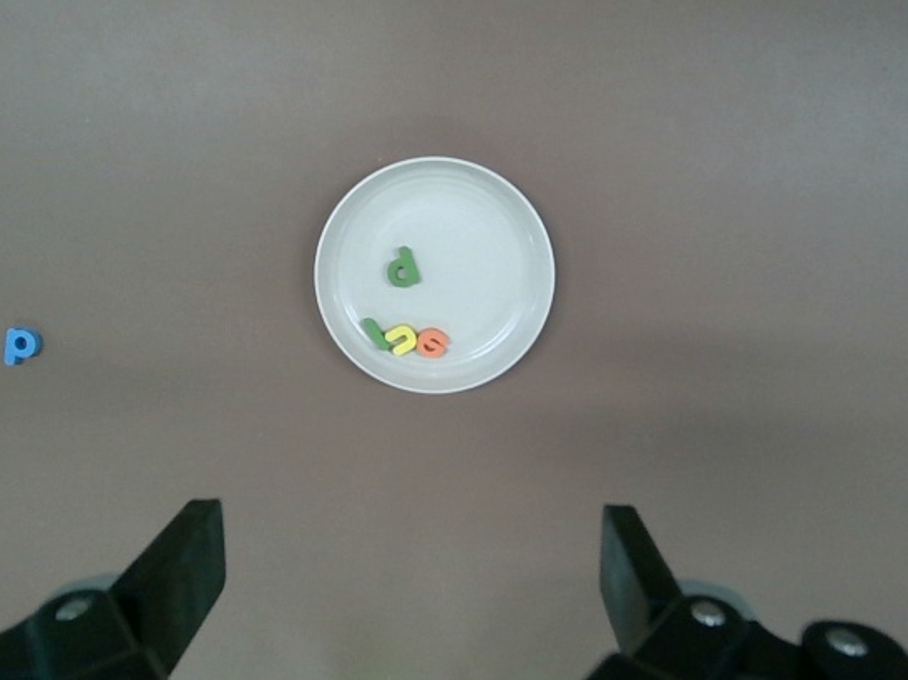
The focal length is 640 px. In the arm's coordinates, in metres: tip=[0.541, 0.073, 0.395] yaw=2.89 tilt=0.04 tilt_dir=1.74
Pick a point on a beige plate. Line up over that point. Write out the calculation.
Beige plate: pixel (473, 223)
Spot straight below the gripper: (436, 286)
Error right in the image ≈ 0.032 m
Error up in the image ≈ 0.055 m
Image right, in the arm's axes = (cos(yaw), sin(yaw)) = (cos(2.89), sin(2.89)) = (-0.969, 0.249)
Image up, in the arm's axes = (-sin(yaw), cos(yaw)) = (-0.249, -0.969)
Move = error right · image right + error up · image up = 0.032 · (-0.969, 0.249) + 0.055 · (-0.249, -0.969) = (-0.045, -0.045) m
Target = tip + move = (0.541, 0.073) + (-0.045, -0.045) = (0.496, 0.028) m
Distance to move = √((-0.045)² + (-0.045)²) = 0.064 m
Lined up to begin with (within 0.02 m)? 0.064 ≥ 0.02, so no
